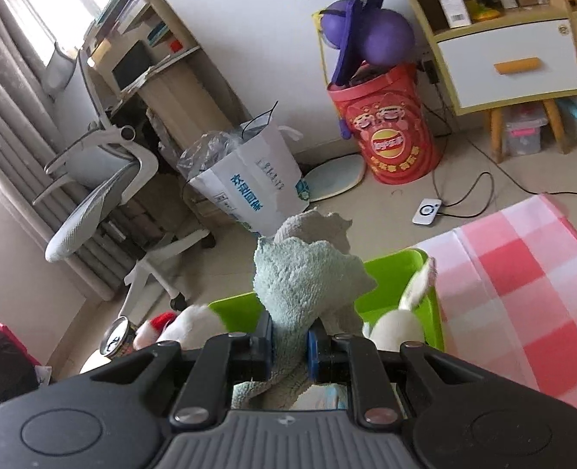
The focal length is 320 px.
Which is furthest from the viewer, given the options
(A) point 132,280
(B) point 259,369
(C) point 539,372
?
(A) point 132,280

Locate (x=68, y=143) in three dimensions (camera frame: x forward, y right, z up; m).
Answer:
(1.228, -1.048, 0.444)

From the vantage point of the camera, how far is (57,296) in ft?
4.572

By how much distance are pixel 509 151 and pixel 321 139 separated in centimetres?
72.5

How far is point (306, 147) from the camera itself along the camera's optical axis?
4.214 ft

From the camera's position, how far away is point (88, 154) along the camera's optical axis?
1.022 metres

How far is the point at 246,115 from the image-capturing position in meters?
1.320

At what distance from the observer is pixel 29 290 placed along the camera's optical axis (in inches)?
49.37

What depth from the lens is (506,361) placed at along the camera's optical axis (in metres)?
0.200

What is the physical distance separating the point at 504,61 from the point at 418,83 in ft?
1.122

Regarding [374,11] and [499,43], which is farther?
[374,11]

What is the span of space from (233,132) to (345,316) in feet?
3.543

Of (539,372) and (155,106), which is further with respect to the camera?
(155,106)

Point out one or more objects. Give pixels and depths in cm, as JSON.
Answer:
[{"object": "white bunny plush", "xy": [402, 322], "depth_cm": 20.3}, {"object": "pink checked tablecloth", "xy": [534, 291], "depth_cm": 22.4}, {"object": "office chair", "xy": [107, 188], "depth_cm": 96.1}, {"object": "grey-green towel", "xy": [305, 278], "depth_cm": 12.1}]

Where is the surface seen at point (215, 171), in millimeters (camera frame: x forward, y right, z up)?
(1014, -237, 204)

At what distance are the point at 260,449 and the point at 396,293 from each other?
0.877 ft

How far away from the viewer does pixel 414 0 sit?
0.536 metres

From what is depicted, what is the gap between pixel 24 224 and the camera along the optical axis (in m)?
1.186
